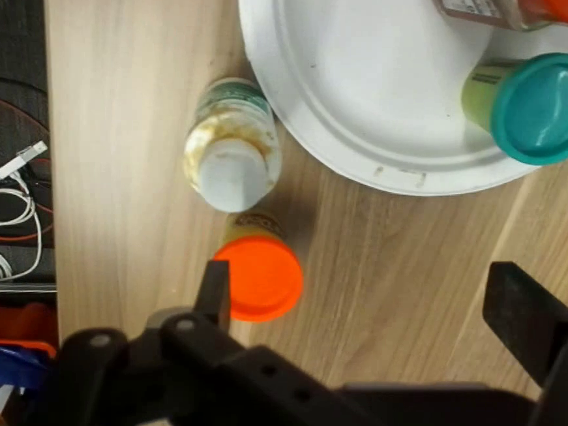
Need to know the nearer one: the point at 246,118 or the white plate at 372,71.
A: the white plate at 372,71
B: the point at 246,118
B
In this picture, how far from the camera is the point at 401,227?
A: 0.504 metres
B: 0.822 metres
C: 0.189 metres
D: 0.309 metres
D
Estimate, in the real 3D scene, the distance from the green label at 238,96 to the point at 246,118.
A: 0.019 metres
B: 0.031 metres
B
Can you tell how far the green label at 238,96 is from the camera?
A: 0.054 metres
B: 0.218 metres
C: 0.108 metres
B
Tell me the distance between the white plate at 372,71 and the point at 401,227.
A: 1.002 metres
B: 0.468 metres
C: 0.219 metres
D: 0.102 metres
D
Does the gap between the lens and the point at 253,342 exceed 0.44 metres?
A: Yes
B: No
B
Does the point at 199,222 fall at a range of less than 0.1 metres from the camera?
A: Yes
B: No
B
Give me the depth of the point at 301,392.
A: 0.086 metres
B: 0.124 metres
A
